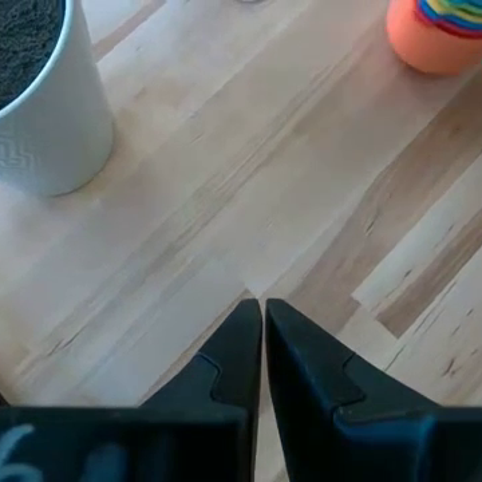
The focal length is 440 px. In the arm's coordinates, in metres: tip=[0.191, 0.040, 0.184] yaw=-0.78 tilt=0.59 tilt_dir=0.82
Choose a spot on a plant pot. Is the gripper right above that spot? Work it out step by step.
Plant pot: pixel (38, 146)
Spot straight below the gripper: (248, 339)
Offset right in the image: about -0.112 m
Offset up in the image: about 0.099 m
Image right, in the arm's axes = (cos(yaw), sin(yaw)) = (cos(-0.78), sin(-0.78)) = (0.711, -0.703)
Image up, in the arm's axes = (-sin(yaw), cos(yaw)) = (0.703, 0.711)
Move = offset right * image right + offset up * image up = -0.112 * (0.711, -0.703) + 0.099 * (0.703, 0.711) = (-0.010, 0.149) m
Goal = tip + move = (0.191, 0.040) + (-0.010, 0.149) = (0.181, 0.189) m
Length of the move = sqrt((-0.010)^2 + 0.149^2) = 0.149 m
Lined up (within 0.02 m)? 0.149 >= 0.02, so no
